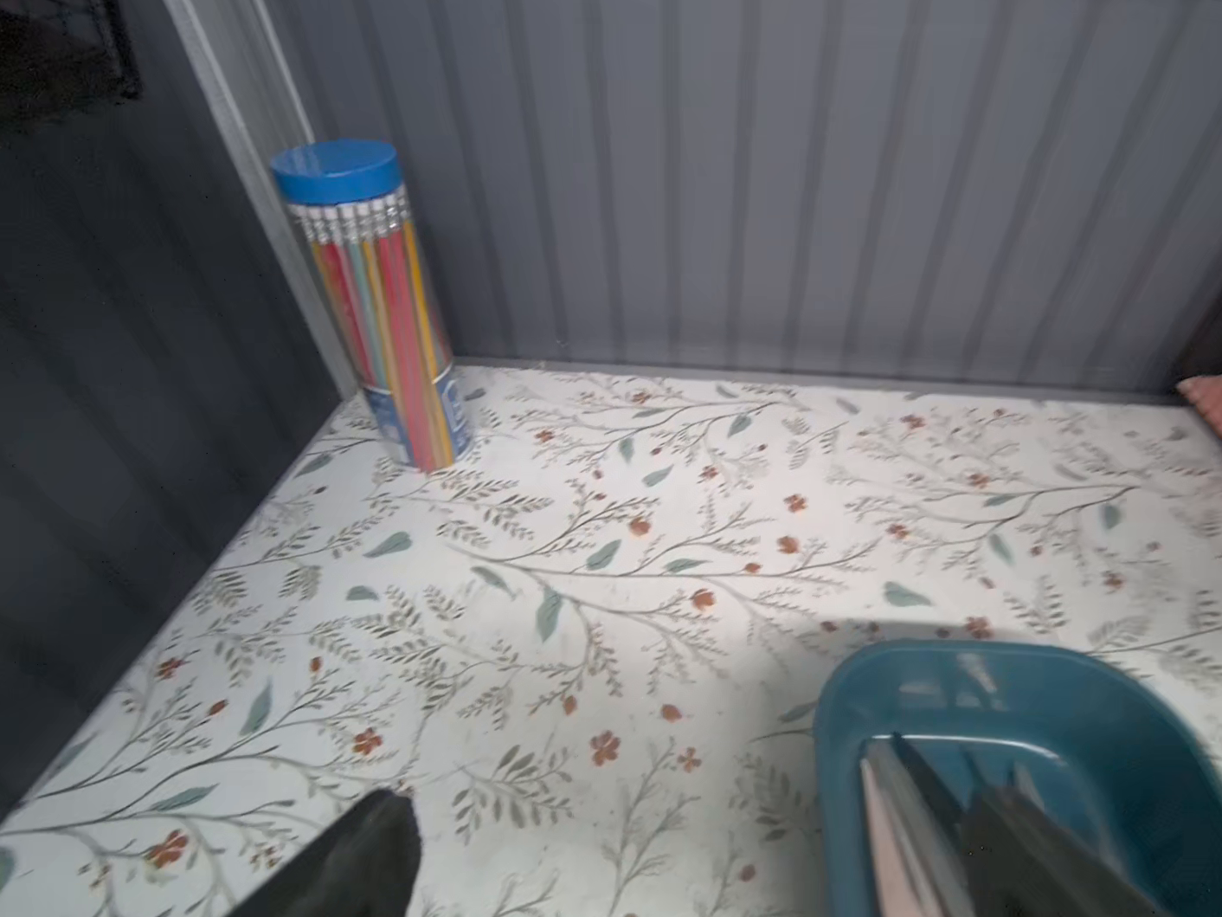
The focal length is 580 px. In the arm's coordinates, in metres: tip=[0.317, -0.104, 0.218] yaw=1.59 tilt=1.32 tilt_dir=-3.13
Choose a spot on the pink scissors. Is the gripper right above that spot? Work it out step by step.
Pink scissors: at (916, 859)
Where the gripper would land: below the picture
Error right in the picture ≈ 0.105 m
Error up in the picture ≈ 0.054 m
Picture right, in the arm's axes = (cos(yaw), sin(yaw)) = (cos(1.59), sin(1.59)) = (-0.019, 1.000)
Picture up, in the arm's axes = (-sin(yaw), cos(yaw)) = (-1.000, -0.019)
Move = error right × picture right + error up × picture up = 0.105 × (-0.019, 1.000) + 0.054 × (-1.000, -0.019) = (-0.056, 0.104) m
New position = tip + move = (0.317, -0.104) + (-0.056, 0.104) = (0.261, 0.000) m
Length of the move = √((-0.056)² + 0.104²) = 0.118 m
Lined up (within 0.02 m)? 0.118 ≥ 0.02, so no
